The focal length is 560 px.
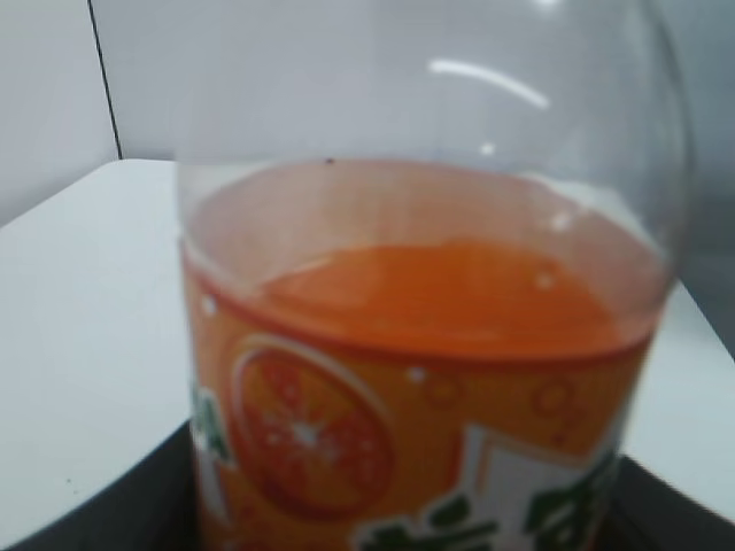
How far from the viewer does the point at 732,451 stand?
0.28 metres

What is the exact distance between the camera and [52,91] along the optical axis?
556 millimetres

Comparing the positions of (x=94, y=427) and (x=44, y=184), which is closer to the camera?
(x=94, y=427)

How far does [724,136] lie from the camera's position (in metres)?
0.52

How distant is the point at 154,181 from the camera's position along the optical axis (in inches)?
23.37

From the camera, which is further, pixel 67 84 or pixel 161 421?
pixel 67 84

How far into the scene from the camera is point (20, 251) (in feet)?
1.50

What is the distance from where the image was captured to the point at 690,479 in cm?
26.1

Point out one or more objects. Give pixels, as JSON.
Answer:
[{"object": "bottle", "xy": [420, 378]}]

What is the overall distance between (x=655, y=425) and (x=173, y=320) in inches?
11.46

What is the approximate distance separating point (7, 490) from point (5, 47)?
0.41m

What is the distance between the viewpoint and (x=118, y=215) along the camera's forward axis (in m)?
0.52

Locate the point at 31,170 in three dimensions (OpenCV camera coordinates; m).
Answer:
(-0.320, -0.082, 0.543)

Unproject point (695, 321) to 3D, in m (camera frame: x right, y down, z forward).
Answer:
(0.214, 0.043, 0.372)

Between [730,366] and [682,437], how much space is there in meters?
0.08

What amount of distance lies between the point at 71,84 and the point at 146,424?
430mm

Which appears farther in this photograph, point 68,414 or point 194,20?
point 194,20

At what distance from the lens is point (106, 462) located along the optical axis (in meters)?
0.27
